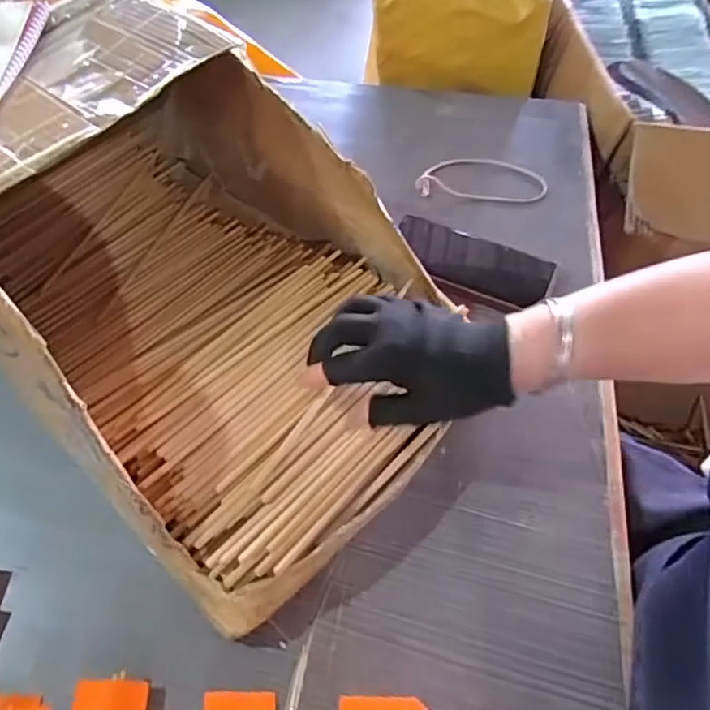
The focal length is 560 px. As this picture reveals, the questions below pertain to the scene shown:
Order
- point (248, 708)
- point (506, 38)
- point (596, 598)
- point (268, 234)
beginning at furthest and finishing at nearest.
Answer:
point (506, 38), point (268, 234), point (596, 598), point (248, 708)

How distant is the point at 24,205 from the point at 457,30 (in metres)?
0.641

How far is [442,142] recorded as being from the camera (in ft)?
2.442

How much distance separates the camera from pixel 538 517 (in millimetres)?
460

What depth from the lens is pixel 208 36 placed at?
420mm

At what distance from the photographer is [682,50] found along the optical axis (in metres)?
0.928

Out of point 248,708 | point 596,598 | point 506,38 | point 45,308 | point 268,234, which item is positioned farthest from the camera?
point 506,38

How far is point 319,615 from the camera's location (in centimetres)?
40.9

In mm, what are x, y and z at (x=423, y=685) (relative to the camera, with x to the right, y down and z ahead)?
(39, 209, 395)

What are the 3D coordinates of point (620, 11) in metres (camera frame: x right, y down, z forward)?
(0.442, -0.587, 0.963)

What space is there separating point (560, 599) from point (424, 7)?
2.456ft

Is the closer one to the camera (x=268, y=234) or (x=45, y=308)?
(x=45, y=308)

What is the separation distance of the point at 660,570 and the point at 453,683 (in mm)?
153

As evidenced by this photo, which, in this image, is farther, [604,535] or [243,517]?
[604,535]

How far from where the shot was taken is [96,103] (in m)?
0.384

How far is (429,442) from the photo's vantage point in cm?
44.0

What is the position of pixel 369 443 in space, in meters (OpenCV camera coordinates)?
(0.007, 0.061, 0.417)

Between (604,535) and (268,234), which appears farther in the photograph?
(268,234)

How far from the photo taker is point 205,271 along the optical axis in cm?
53.3

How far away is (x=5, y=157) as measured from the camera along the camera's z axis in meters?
0.346

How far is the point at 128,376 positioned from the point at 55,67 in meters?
0.271

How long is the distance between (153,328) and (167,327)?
13 mm

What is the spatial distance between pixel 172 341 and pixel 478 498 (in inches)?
10.96
